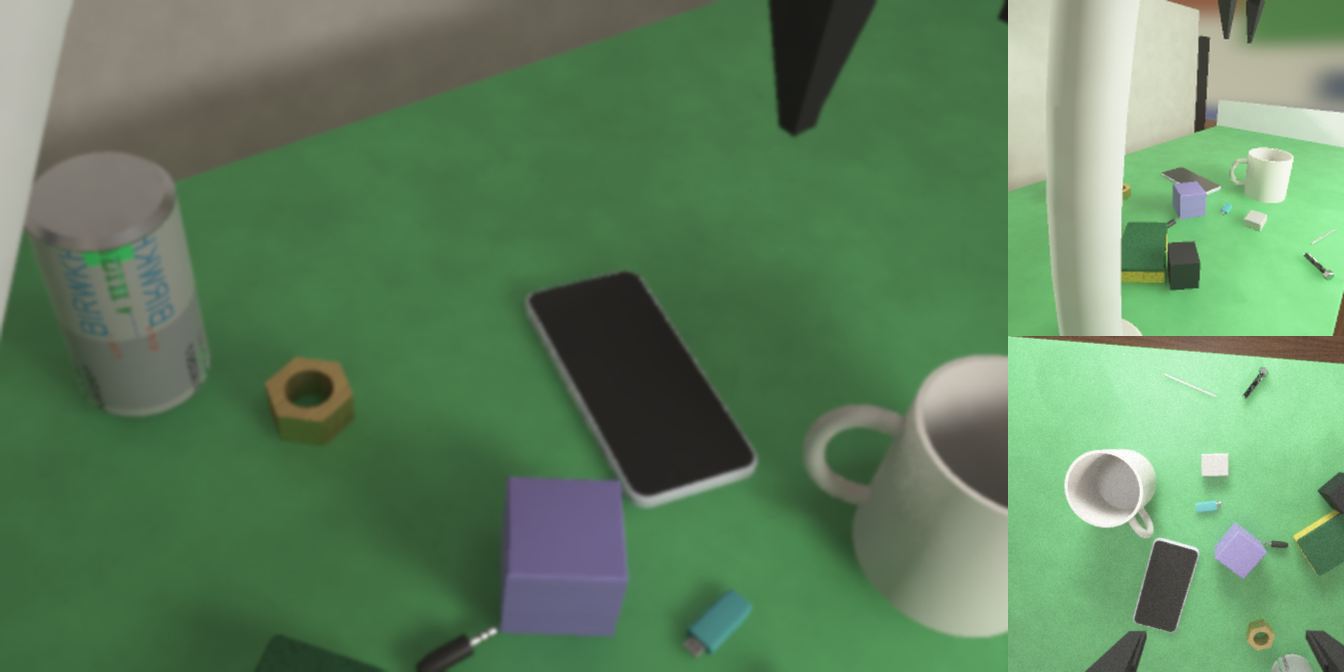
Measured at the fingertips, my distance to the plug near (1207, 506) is 29 centimetres.
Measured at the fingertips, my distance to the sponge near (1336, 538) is 33 centimetres.
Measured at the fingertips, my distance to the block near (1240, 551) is 25 centimetres.
